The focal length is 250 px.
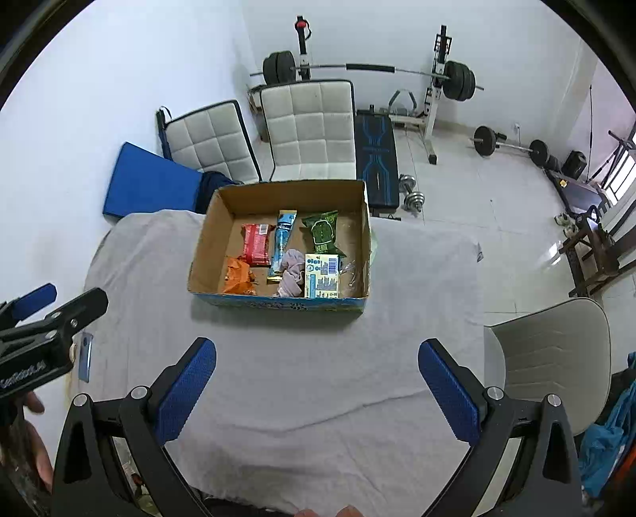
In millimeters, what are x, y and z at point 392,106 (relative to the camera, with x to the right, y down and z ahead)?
(647, -1402, 1687)

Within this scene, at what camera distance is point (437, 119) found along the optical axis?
5.786 feet

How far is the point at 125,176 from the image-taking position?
65.5 centimetres

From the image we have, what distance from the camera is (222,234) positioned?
546 mm

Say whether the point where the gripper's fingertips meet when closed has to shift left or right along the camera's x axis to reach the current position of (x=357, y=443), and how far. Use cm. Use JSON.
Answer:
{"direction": "right", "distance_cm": 7.1}

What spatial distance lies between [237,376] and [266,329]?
11.3 cm

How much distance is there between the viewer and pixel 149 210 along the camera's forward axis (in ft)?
2.55

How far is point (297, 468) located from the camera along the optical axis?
344 millimetres

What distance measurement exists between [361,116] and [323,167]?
0.95 metres

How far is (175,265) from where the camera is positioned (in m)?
0.56

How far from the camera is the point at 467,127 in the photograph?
1725 millimetres

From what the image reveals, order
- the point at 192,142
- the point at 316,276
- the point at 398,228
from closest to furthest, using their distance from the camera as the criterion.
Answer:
the point at 316,276 < the point at 398,228 < the point at 192,142

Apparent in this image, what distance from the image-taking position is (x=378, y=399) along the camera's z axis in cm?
39.2

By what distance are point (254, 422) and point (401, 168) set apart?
5.760 feet

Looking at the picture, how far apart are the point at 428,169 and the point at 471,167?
0.44 metres

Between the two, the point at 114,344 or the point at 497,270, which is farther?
the point at 497,270

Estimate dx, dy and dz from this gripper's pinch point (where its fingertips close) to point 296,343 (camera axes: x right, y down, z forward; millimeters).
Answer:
(-41, 104, 326)

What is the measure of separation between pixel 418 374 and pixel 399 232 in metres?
0.32

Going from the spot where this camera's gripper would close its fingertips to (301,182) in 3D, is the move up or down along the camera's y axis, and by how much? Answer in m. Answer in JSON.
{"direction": "up", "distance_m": 0.223}

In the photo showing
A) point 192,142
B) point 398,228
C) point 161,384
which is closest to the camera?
point 161,384

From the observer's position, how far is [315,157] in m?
1.07

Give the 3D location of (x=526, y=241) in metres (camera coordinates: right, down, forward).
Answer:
(1.474, -0.202, 1.255)

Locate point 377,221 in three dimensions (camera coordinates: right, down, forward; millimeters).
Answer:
(143, -115, 562)

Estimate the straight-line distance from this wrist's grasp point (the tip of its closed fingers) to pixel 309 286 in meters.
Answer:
0.31

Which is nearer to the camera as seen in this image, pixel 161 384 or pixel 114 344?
pixel 161 384

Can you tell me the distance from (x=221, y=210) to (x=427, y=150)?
70.90 inches

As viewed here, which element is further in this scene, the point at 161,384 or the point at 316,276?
the point at 316,276
